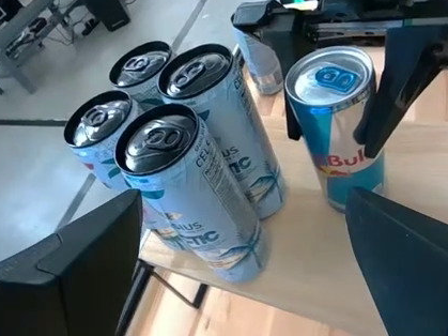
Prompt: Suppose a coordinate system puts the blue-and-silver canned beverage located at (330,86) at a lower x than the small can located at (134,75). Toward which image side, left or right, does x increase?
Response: left

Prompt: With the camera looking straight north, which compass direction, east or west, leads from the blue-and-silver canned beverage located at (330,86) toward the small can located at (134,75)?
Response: west

